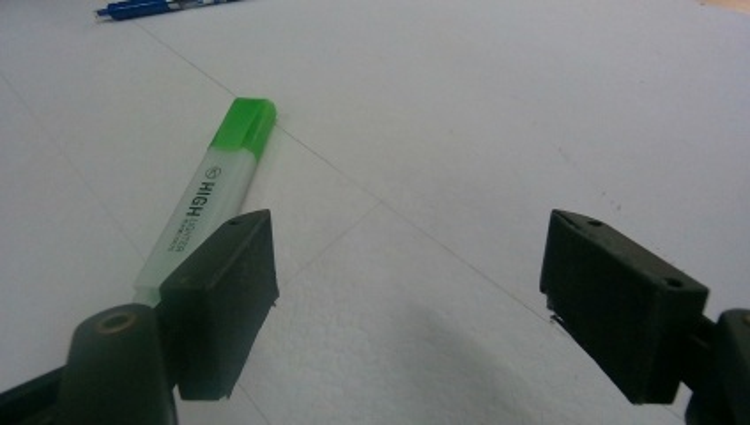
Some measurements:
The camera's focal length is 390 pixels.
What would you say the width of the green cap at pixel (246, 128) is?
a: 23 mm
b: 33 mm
a

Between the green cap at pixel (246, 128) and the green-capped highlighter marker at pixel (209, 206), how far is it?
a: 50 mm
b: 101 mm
a

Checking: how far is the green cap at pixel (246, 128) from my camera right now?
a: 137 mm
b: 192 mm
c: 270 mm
b

